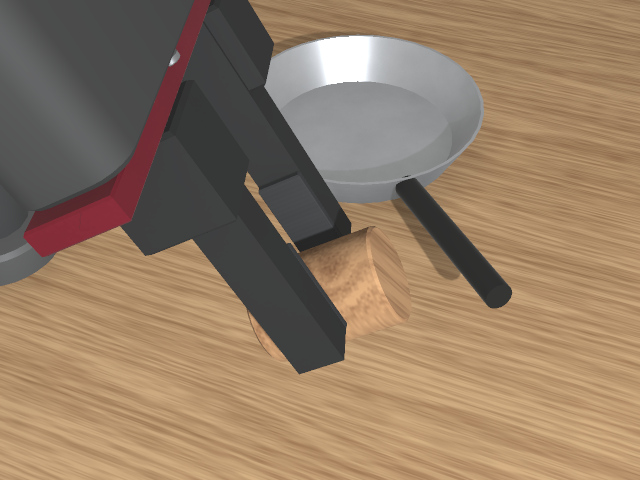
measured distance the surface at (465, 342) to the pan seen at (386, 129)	27.4 centimetres.
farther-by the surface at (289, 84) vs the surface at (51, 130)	78.7 centimetres.
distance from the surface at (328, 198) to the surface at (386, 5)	86.3 centimetres.
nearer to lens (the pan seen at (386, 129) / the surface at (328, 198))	The surface at (328, 198).
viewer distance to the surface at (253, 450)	64.1 centimetres.
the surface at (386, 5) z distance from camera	106.6 centimetres.
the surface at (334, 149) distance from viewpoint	87.2 centimetres.
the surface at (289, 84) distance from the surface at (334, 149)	10.4 centimetres.
